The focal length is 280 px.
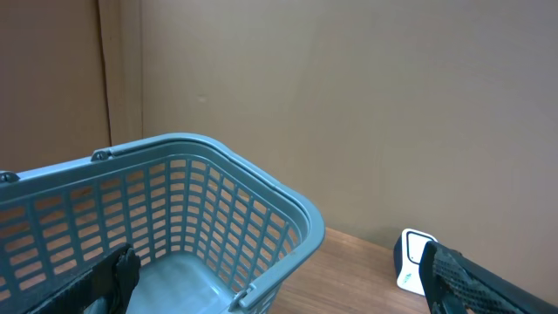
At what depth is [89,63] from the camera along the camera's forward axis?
0.615m

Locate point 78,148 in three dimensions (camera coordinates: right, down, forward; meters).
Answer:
(-0.475, -0.021, 0.661)

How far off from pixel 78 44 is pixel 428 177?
82.2cm

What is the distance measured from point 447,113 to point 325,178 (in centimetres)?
31.2

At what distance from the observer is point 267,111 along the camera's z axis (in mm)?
703

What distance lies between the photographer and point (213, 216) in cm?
49.4

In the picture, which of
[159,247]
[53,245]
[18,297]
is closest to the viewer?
[18,297]

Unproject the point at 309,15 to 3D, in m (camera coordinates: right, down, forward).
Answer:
(0.062, -0.296, 0.586)

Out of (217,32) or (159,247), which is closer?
(159,247)

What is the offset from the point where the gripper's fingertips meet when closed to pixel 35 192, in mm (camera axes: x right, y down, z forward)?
(-288, 7, 235)

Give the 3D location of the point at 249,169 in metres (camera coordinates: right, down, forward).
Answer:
(-0.044, 0.018, 0.424)

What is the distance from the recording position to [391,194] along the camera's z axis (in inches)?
27.73

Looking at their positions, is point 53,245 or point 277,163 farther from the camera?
point 277,163

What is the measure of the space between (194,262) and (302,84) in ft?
1.451

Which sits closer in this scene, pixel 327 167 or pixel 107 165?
pixel 107 165

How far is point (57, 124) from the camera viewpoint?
1.966 ft

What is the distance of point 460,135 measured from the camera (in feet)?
1.977

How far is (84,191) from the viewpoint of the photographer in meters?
0.392

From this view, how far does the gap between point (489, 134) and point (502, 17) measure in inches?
8.78

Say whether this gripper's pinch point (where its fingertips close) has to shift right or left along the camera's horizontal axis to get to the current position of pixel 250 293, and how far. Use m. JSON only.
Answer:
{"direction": "left", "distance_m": 0.024}

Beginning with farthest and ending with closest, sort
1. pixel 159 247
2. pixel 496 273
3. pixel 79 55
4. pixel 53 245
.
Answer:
pixel 496 273 → pixel 79 55 → pixel 159 247 → pixel 53 245

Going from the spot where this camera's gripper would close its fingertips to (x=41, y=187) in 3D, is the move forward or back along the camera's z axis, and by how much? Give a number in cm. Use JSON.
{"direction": "forward", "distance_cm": 23.9}

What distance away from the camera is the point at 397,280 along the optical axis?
2.098 ft

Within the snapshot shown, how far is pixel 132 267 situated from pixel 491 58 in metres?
0.667

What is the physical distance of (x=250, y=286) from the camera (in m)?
0.250

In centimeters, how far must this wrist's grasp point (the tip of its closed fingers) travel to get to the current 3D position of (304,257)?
21.4

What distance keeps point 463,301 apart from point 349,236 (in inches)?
28.23
